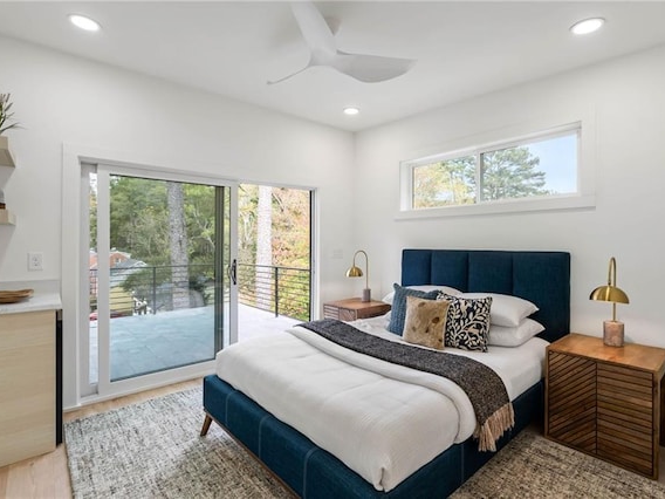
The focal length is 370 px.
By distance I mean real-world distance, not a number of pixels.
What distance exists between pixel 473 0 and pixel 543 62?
106 centimetres

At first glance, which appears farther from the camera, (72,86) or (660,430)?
(72,86)

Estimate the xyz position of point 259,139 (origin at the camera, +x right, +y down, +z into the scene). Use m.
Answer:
(-0.77, -1.16, 3.91)

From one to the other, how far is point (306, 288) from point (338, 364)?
134 inches

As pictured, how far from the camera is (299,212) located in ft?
23.2

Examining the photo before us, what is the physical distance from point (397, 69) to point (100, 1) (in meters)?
1.82

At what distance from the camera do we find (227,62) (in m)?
2.95

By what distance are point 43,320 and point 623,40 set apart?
424 centimetres

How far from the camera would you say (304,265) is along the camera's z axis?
6.25 metres

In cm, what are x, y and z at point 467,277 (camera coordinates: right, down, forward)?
(127, 26, 341)

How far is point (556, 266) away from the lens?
9.33 feet

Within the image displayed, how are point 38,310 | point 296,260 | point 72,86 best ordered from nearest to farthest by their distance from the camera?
1. point 38,310
2. point 72,86
3. point 296,260

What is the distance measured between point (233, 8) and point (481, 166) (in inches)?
100.0

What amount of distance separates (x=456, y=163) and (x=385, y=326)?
1889 mm

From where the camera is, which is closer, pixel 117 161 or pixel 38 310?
pixel 38 310

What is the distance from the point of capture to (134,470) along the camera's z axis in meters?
2.16

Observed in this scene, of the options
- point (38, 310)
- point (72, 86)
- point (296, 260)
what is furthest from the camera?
point (296, 260)

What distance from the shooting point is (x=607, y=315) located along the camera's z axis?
269 centimetres

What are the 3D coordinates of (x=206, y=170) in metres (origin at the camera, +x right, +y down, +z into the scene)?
(-1.20, -0.75, 3.54)

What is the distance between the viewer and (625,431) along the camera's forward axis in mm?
2098

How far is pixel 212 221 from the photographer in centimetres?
369

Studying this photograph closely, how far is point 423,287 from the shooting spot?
3359 mm

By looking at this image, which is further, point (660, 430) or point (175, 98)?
point (175, 98)
